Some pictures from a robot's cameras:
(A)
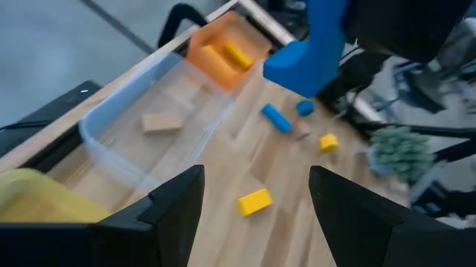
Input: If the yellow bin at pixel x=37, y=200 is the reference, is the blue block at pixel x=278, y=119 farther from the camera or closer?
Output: farther
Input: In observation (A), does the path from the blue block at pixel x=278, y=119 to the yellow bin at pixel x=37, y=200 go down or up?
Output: down
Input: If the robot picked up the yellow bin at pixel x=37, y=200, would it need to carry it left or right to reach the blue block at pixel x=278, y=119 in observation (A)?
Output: right
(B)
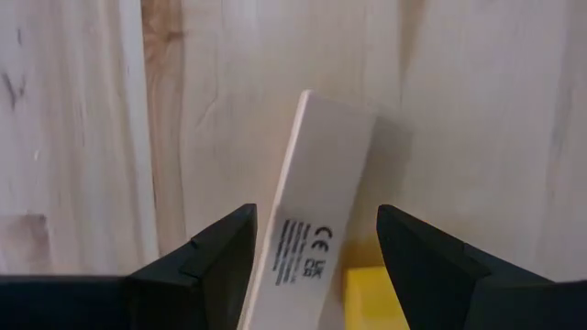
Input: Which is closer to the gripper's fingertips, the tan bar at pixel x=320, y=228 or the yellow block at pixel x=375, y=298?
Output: the tan bar
